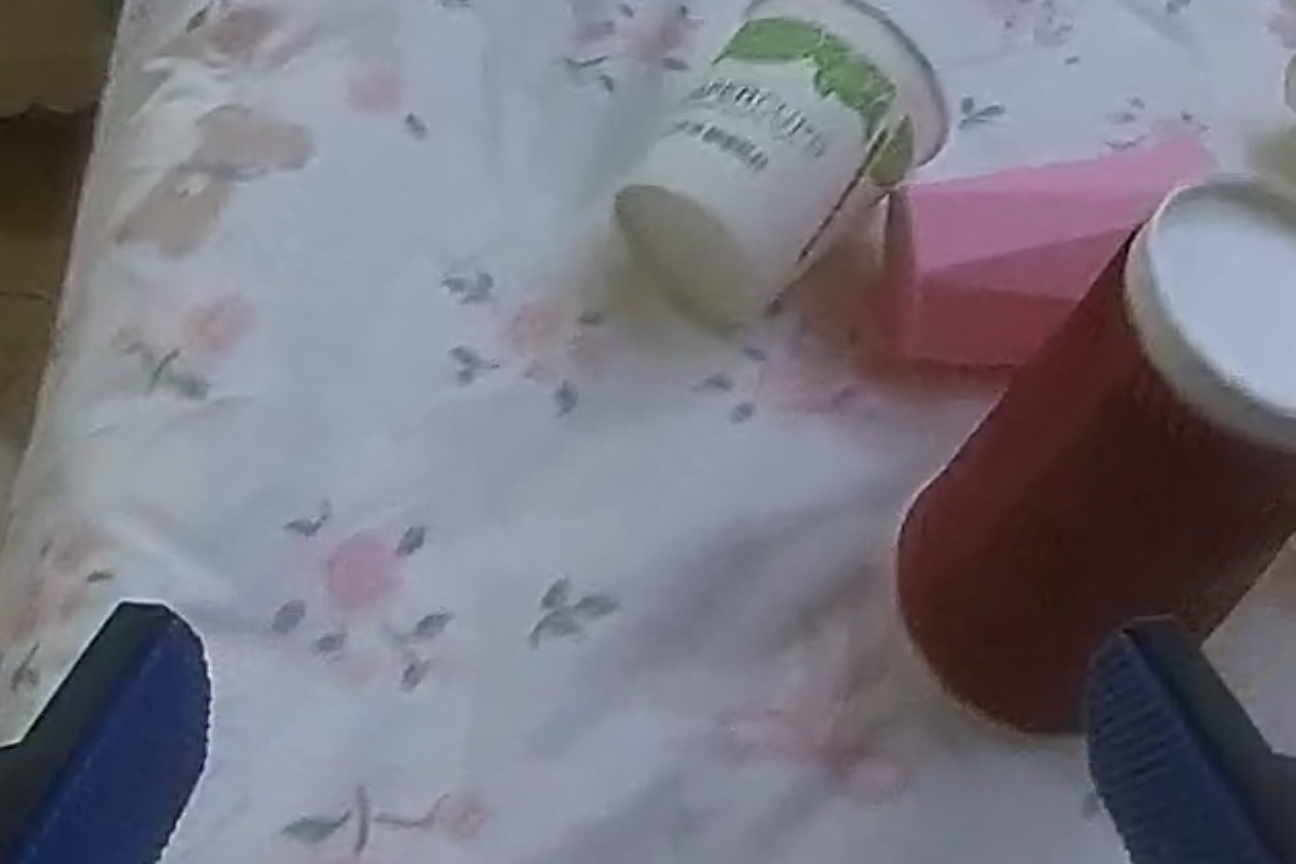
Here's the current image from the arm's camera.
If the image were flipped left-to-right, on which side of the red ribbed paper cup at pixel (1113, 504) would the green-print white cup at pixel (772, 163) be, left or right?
right
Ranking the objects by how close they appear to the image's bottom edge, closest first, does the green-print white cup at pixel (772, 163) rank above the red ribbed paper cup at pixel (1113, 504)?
no
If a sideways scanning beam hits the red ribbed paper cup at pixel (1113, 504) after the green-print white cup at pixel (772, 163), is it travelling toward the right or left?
right
